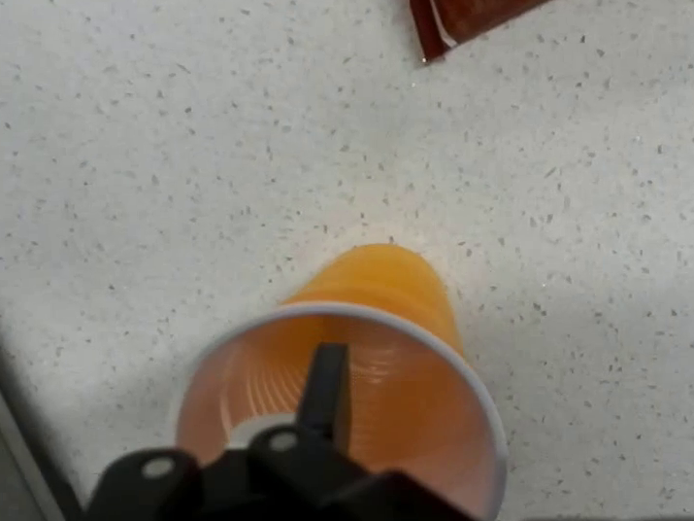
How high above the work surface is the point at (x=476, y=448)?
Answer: 0.10 meters.
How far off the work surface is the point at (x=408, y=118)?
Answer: 0.00 meters.
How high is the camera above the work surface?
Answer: 0.28 meters.
